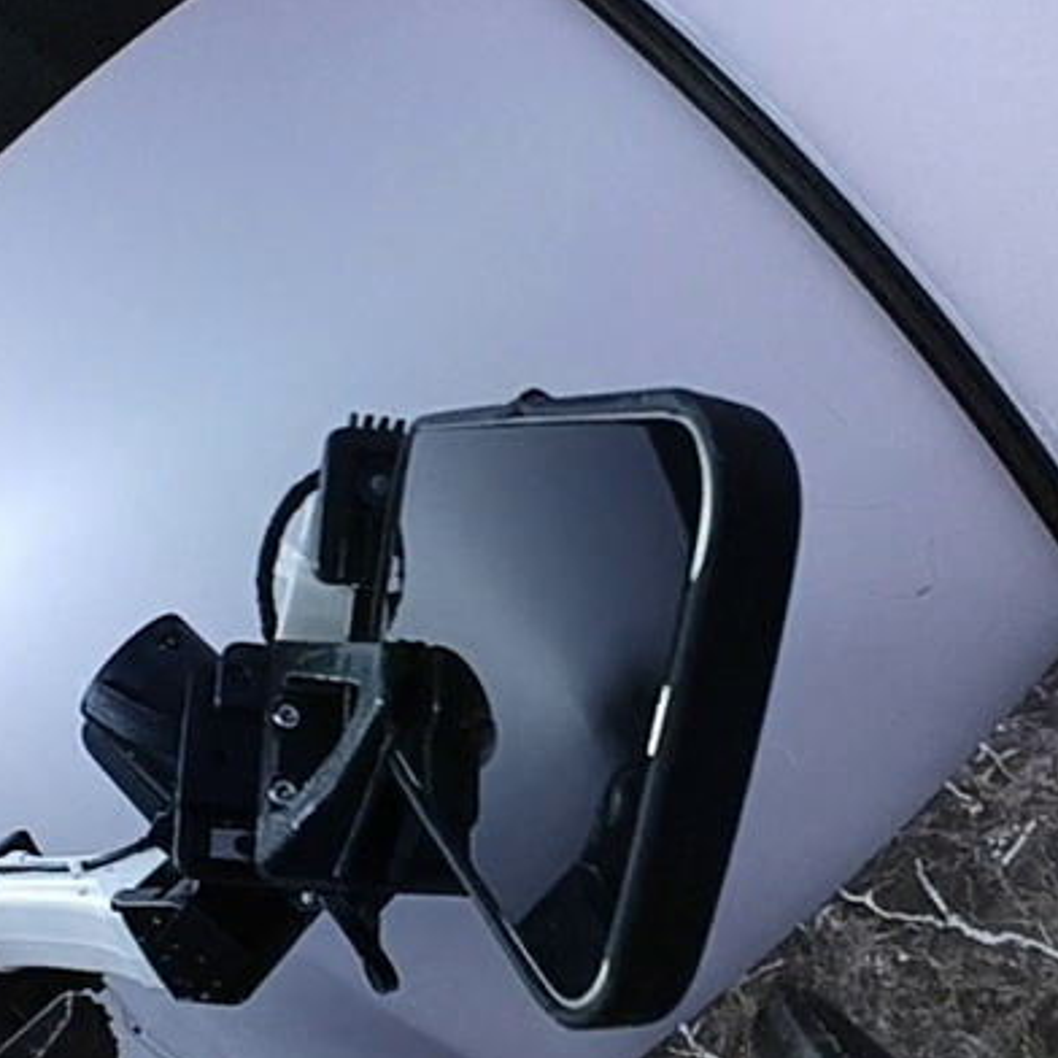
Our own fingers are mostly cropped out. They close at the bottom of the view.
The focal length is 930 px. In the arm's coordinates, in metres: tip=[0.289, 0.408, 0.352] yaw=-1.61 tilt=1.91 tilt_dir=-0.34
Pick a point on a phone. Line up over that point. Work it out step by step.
Phone: at (541, 659)
Spot straight below the gripper: below the picture
Offset right in the picture ~ 0.037 m
Offset up in the picture ~ 0.029 m
Picture right, in the arm's axes = (cos(yaw), sin(yaw)) = (cos(-1.61), sin(-1.61)) = (-0.039, -0.999)
Picture up, in the arm's axes = (-sin(yaw), cos(yaw)) = (0.999, -0.039)
Move = offset right * picture right + offset up * picture up = 0.037 * (-0.039, -0.999) + 0.029 * (0.999, -0.039) = (0.028, -0.038) m
New position = tip + move = (0.289, 0.408) + (0.028, -0.038) = (0.317, 0.370) m
Distance to move = sqrt(0.028**2 + (-0.038)**2) = 0.047 m
Lined up to begin with (within 0.02 m)? 0.047 >= 0.02, so no
